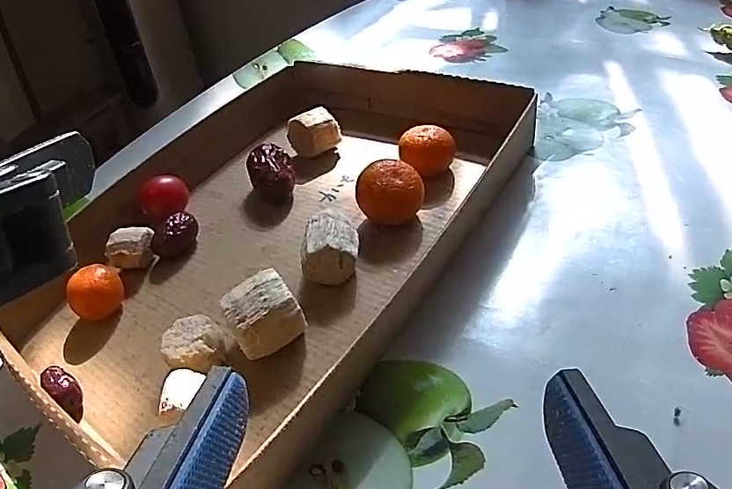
At a 10 millimetres opening, is the rough beige chunk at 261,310 narrow enough for the gripper fingers?
a: No
b: Yes
a: No
Considering the location of the dark round fruit at 173,239, what displacement along the camera's left/right, up/down and forward/back would the rough beige chunk at 261,310 need to reach it?
a: 70 millimetres right, 28 millimetres up, 73 millimetres forward
b: 70 millimetres left, 28 millimetres up, 73 millimetres forward
c: 70 millimetres left, 28 millimetres down, 73 millimetres forward
d: 70 millimetres right, 28 millimetres down, 73 millimetres forward
b: 70 millimetres left, 28 millimetres up, 73 millimetres forward
